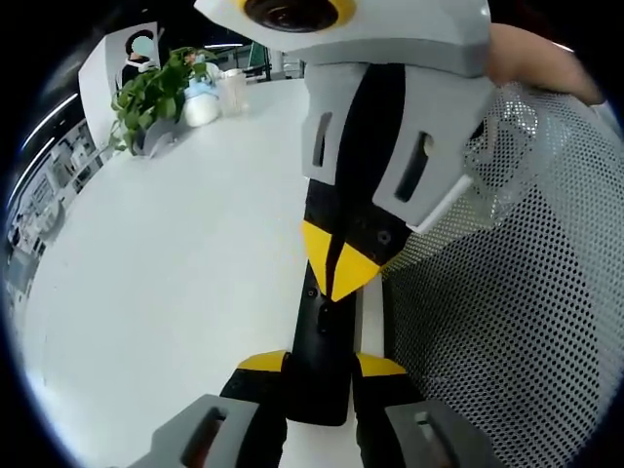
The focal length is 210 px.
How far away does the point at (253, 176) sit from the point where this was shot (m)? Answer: I'd estimate 0.264 m.
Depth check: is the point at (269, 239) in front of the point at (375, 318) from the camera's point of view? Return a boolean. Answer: False
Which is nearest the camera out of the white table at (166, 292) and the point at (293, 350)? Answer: the point at (293, 350)
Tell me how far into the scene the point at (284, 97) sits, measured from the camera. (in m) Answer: 0.552 m from the camera.
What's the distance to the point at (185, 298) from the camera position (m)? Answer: It's about 0.158 m away.
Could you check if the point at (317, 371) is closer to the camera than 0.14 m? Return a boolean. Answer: True
